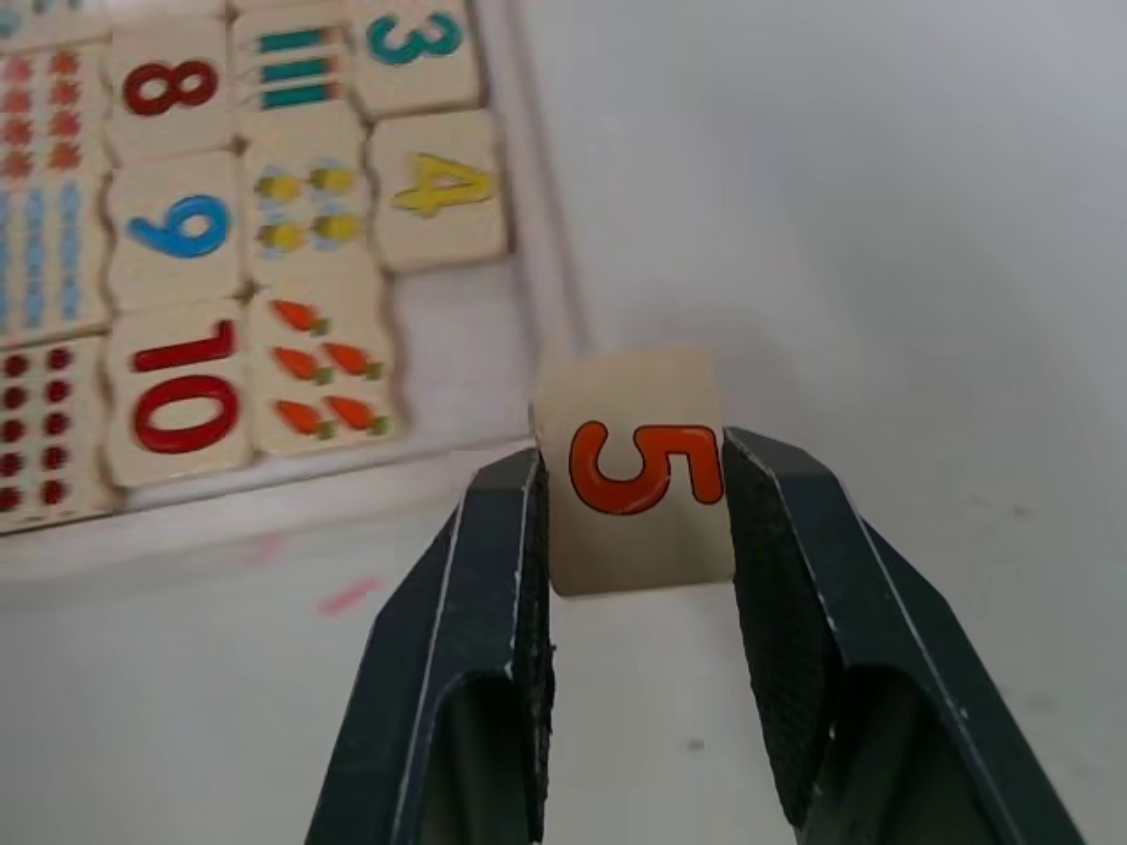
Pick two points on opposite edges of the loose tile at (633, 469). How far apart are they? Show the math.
Physical size ~ 3.5 cm
Edge pixels: (623, 350), (645, 589)
Size in the image = sqrt((645 - 623)**2 + (589 - 350)**2) = 240 px
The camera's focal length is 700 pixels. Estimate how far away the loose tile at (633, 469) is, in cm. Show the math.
Distance = focal length * physical size / size in the image = 700 * 3.5 / 240 = 10.2 cm
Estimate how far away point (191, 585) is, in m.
0.130
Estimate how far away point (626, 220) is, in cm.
15.0
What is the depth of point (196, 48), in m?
0.157
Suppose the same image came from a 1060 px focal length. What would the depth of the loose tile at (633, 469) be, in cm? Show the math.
Distance = focal length * physical size / size in the image = 1060 * 3.5 / 240 = 15.5 cm
